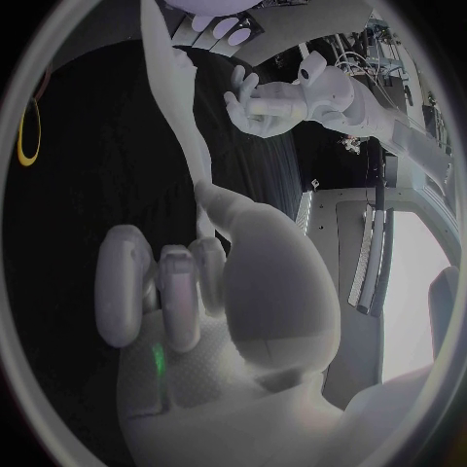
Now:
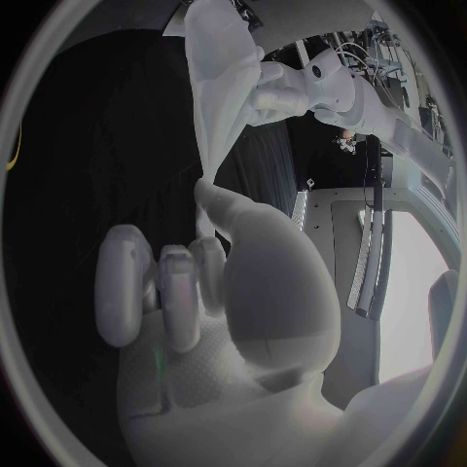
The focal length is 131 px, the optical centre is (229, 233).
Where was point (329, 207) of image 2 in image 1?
[334, 208]
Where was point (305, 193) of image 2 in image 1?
[309, 193]
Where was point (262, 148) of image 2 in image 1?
[266, 150]
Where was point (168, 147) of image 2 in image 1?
[175, 151]
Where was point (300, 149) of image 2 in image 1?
[304, 150]
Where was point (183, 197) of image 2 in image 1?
[190, 198]
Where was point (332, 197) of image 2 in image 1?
[337, 197]
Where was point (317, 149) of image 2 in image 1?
[321, 149]
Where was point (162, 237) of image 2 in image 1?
[170, 238]
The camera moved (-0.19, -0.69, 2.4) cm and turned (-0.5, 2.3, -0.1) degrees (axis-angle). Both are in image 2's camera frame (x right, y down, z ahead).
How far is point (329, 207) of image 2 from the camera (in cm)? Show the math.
Same point in image 1: (334, 208)
Lens distortion: too large to triangulate
Estimated depth ≈ 205.1 cm
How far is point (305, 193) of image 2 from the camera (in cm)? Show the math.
Same point in image 1: (309, 193)
Lens distortion: too large to triangulate
Estimated depth ≈ 268.6 cm
